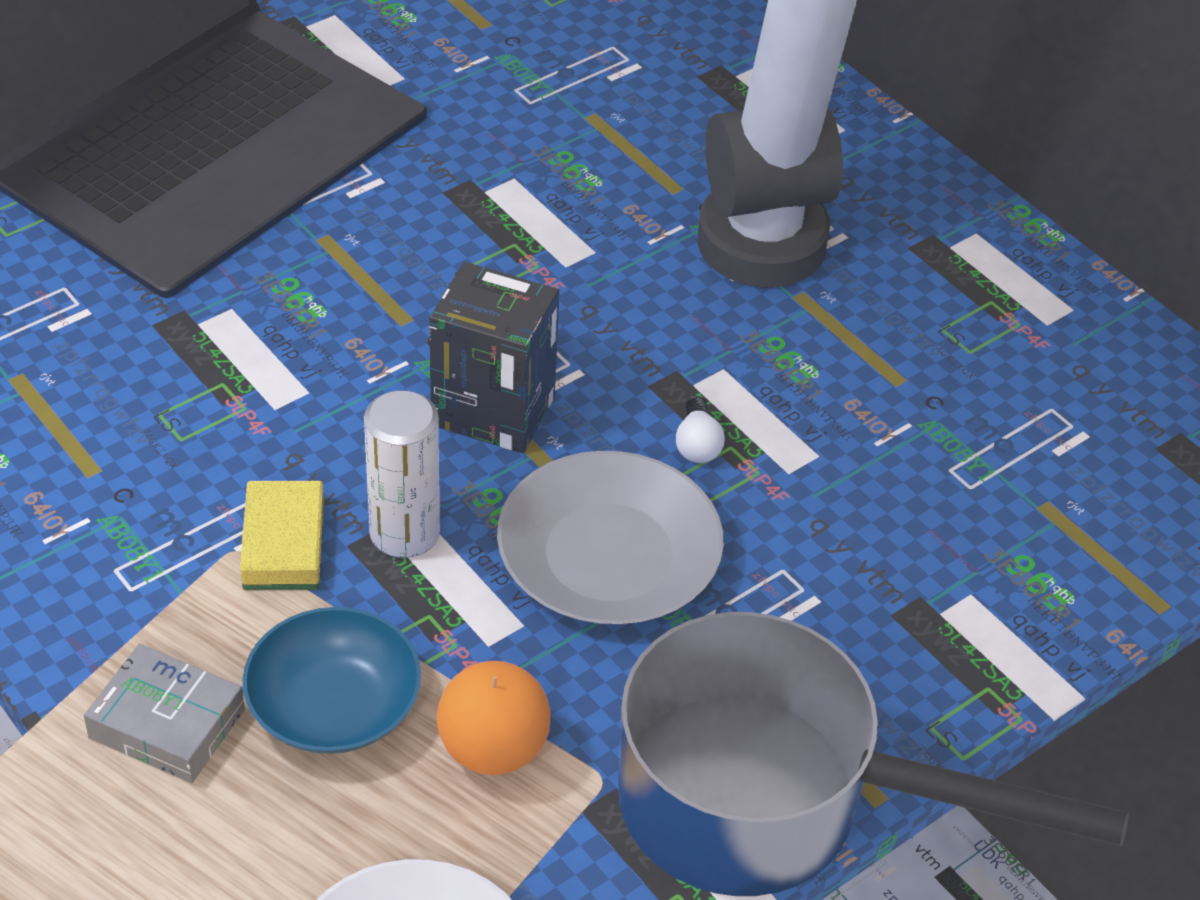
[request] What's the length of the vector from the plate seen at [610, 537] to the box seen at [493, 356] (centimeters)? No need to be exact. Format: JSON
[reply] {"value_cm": 16}
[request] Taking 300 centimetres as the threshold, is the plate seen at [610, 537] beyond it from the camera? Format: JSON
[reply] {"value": false}
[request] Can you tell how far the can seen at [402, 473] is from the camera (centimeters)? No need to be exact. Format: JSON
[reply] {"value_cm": 157}
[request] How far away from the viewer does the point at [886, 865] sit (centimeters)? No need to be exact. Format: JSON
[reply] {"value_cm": 245}
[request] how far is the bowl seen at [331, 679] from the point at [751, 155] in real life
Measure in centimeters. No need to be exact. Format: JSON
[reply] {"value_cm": 56}
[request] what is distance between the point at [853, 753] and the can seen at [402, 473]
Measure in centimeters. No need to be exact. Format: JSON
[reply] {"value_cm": 38}
